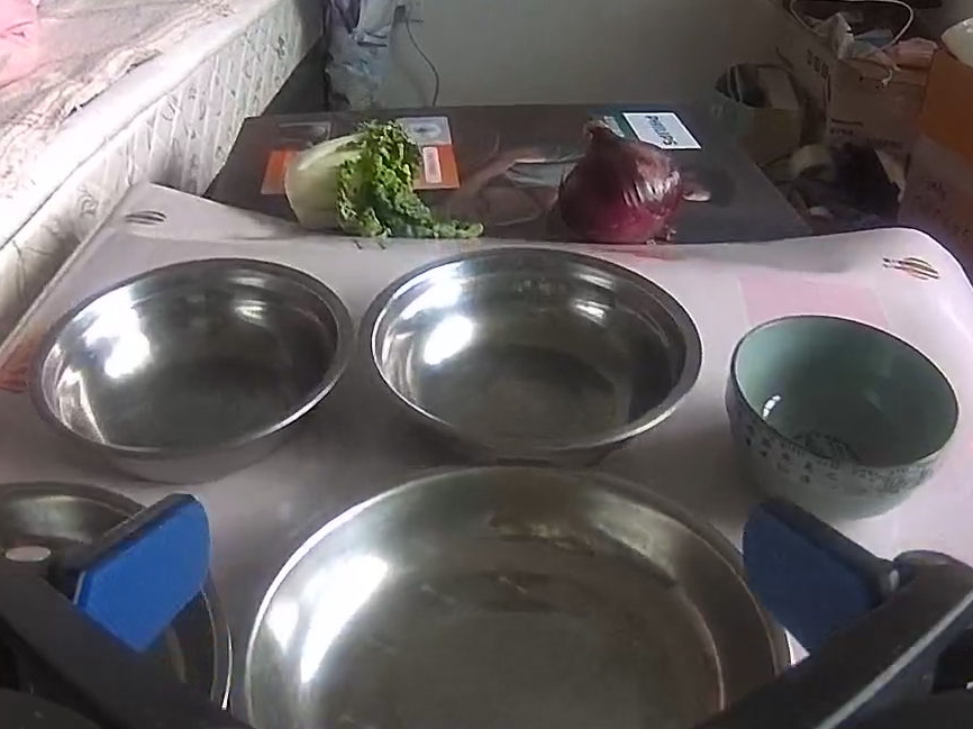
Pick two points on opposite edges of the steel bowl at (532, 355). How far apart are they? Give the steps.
Physical size ≈ 16.2 cm
Edges: (371, 355), (701, 355)
Size in pixels = 701 - 371 = 330 px
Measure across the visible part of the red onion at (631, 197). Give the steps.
Physical size ≈ 8.9 cm
Edges: (570, 171), (673, 216)
Size in pixels = √((673 - 570)² + (216 - 171)²) = 112 px
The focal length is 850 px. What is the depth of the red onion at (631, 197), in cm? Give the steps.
Distance = focal length · physical size / size in pixels = 850 · 8.9 / 112 = 67.5 cm
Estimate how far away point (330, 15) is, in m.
1.714
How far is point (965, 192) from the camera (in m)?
0.978
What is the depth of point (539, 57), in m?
1.901
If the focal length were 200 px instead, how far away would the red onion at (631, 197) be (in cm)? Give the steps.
Distance = focal length · physical size / size in pixels = 200 · 8.9 / 112 = 15.9 cm
